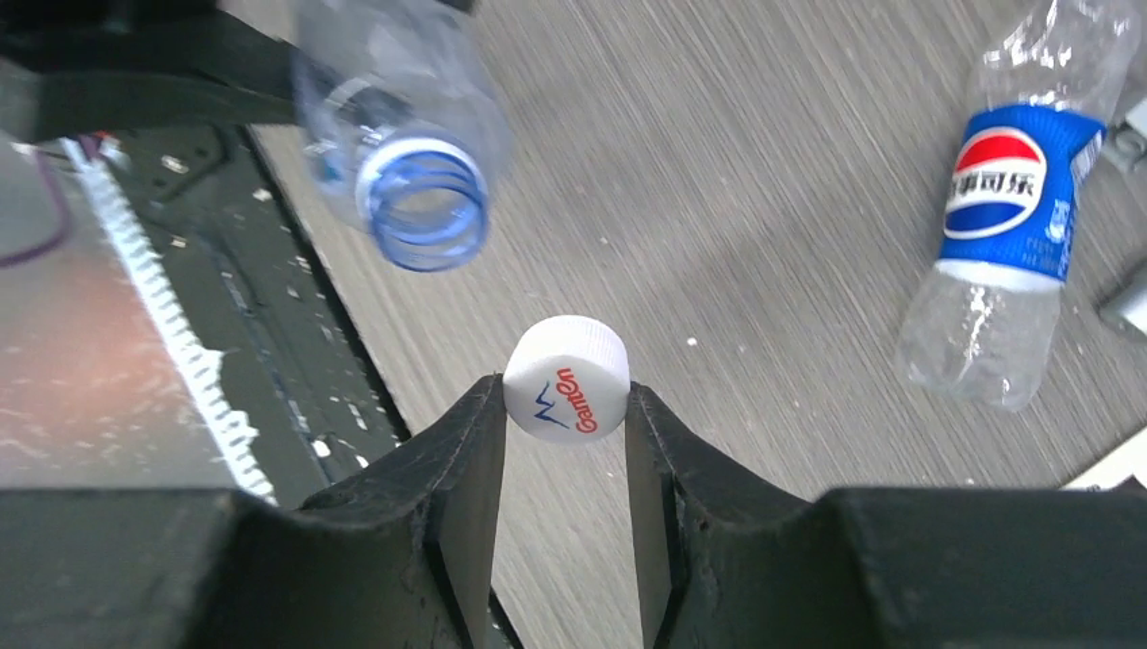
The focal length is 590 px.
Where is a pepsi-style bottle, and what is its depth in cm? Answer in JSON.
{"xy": [1048, 77], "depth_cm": 26.9}
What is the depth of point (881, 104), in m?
0.32
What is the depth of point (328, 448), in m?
0.40
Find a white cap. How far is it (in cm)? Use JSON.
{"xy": [567, 368], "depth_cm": 13.3}
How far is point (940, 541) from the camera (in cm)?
3.2
